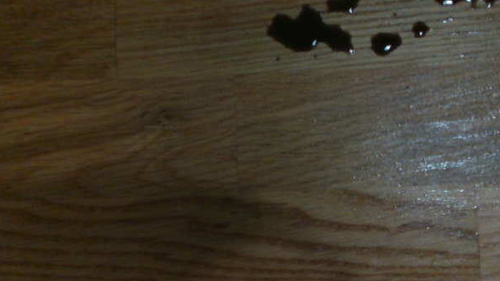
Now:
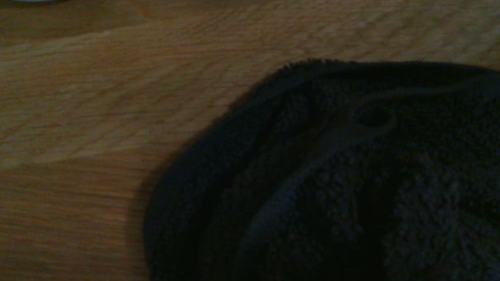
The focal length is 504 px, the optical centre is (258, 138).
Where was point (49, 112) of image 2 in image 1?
out of view
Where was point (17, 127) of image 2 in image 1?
out of view
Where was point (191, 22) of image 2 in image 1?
out of view
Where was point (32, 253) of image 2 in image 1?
out of view
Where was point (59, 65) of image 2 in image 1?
out of view
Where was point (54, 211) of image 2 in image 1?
out of view
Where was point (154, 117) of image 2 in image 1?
out of view
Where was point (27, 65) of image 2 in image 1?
out of view
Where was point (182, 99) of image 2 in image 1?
out of view
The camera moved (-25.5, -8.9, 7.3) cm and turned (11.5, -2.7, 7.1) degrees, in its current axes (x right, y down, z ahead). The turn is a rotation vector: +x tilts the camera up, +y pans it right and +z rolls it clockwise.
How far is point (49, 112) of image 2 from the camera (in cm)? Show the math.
In image 1: out of view, so can't triangulate
Depth by eye ≈ 18.5 cm
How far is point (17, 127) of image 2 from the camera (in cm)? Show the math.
In image 1: out of view, so can't triangulate
Depth by eye ≈ 18.5 cm
